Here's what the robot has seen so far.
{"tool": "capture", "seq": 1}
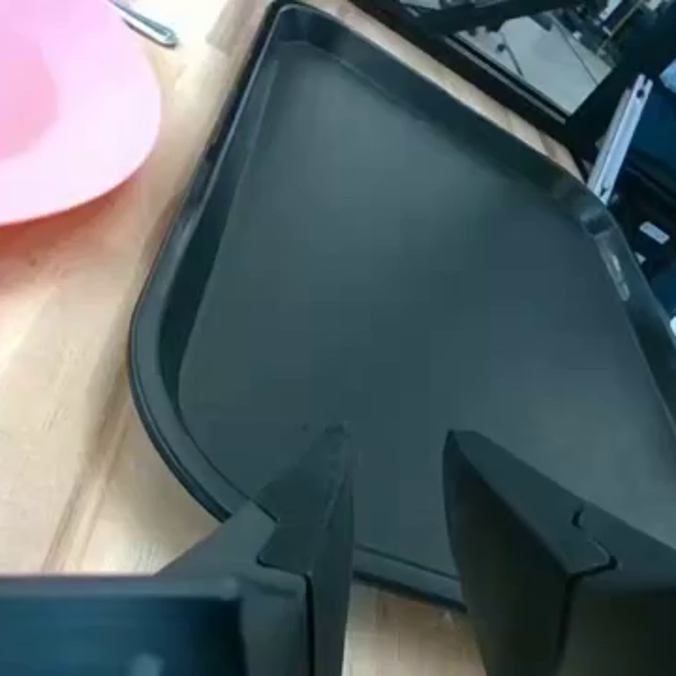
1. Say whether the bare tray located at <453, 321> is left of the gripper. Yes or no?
no
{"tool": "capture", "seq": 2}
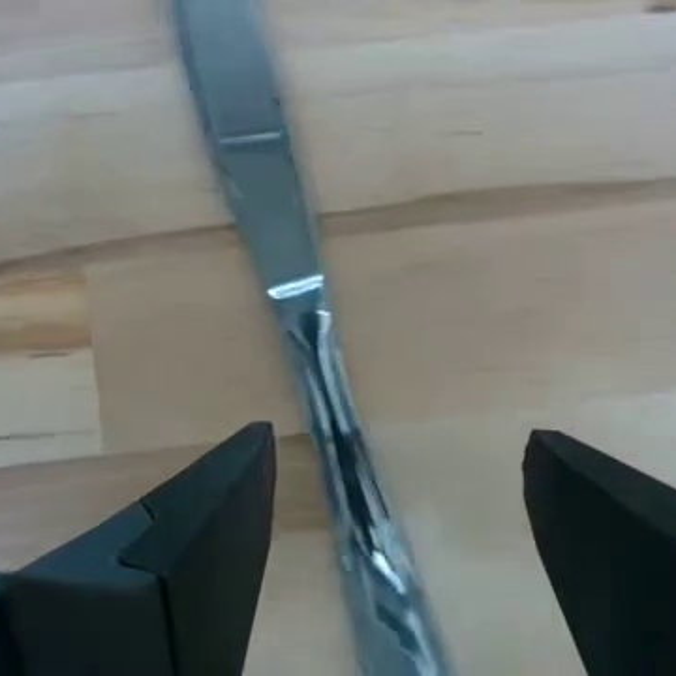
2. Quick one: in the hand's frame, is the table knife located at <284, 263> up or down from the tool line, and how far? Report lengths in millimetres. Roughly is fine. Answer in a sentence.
That's 25mm up, gripper frame.
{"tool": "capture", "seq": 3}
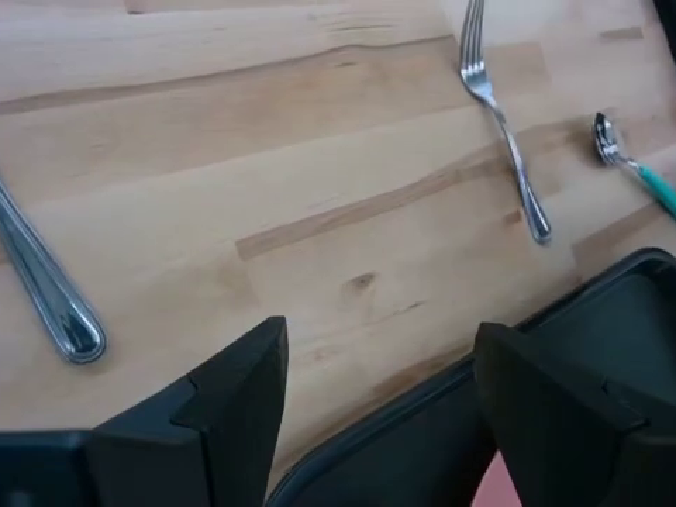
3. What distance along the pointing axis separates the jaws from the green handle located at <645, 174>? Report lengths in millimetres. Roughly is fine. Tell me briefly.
About 335mm.
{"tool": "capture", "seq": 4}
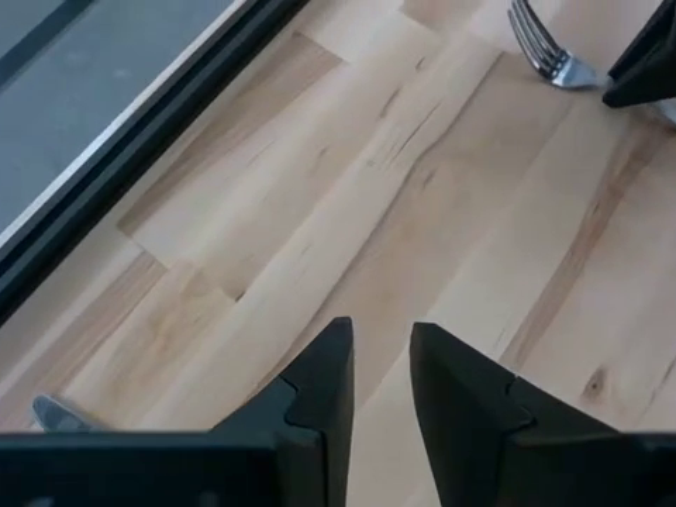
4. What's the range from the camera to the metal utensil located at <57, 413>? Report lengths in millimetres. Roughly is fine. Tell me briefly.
237mm.
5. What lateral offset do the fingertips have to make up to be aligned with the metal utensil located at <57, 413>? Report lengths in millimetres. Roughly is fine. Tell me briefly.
Close to 159mm left.
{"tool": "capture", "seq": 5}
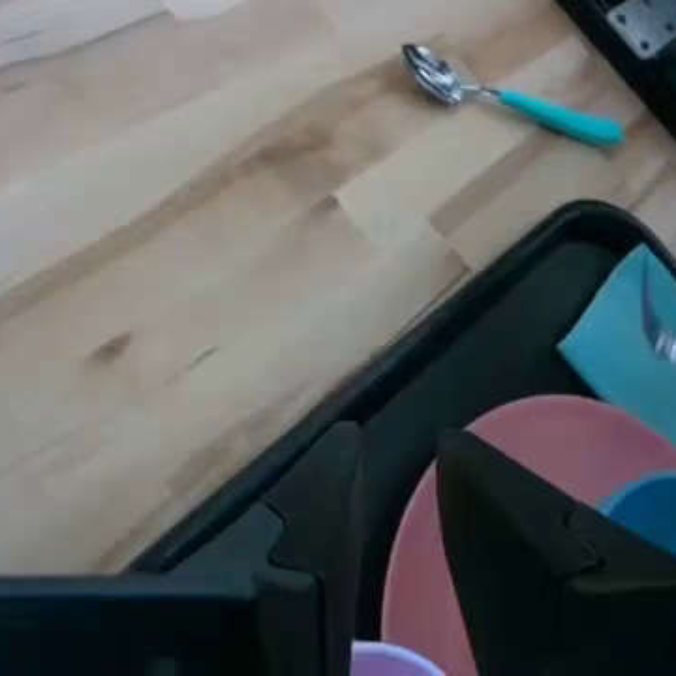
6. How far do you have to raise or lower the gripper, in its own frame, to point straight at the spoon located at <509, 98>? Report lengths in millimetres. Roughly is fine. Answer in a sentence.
It's 72mm up.
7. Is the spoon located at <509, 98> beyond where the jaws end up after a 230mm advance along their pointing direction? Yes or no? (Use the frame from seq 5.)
yes
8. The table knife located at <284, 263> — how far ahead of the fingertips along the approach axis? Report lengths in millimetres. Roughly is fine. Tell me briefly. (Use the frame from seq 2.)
The table knife located at <284, 263>: 41mm.
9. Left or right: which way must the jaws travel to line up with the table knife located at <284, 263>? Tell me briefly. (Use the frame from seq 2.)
Going by the photo, left.
